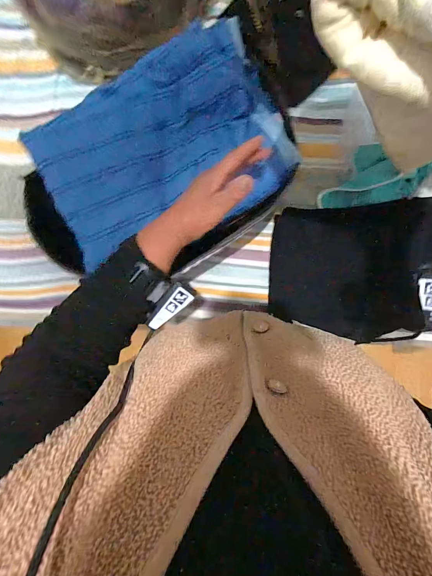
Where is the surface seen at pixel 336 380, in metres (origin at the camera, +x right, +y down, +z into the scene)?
(0.098, 0.074, 0.245)

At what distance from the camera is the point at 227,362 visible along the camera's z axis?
27.8 cm

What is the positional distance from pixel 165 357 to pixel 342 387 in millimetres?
151

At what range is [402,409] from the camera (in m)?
0.256

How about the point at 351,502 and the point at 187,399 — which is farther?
the point at 187,399

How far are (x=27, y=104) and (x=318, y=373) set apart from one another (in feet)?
3.000

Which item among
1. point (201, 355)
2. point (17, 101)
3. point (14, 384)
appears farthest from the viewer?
point (17, 101)

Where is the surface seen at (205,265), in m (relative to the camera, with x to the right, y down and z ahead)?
(-0.021, -0.048, 0.644)

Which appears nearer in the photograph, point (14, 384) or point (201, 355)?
point (201, 355)

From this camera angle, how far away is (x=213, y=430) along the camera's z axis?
0.214 metres

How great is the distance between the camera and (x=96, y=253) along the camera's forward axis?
0.499m

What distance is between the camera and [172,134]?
0.494 meters

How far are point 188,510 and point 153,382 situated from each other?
94mm

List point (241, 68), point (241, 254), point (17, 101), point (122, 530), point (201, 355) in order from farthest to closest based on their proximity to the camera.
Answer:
point (17, 101)
point (241, 254)
point (241, 68)
point (201, 355)
point (122, 530)

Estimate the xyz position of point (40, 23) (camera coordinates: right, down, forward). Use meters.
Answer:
(-0.317, -0.480, 0.543)

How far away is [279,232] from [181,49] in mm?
369

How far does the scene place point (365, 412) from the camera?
218mm

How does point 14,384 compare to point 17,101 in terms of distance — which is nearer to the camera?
point 14,384

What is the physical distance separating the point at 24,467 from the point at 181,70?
0.533 meters

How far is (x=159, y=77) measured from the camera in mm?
472

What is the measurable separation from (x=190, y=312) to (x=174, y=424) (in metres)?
0.428

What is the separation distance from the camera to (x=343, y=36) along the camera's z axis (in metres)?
0.194

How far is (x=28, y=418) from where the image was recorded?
0.329 metres
